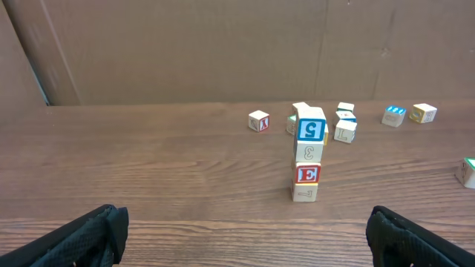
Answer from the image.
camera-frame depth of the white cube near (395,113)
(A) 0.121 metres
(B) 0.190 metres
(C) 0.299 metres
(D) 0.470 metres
D
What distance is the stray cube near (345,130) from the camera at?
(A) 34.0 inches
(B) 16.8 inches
B
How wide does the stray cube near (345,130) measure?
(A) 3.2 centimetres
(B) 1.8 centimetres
A
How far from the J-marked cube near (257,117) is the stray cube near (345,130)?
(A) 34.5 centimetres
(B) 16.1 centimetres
B
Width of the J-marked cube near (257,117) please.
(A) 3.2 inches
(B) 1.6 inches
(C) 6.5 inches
B
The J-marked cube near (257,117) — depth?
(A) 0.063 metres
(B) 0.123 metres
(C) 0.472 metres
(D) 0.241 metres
C
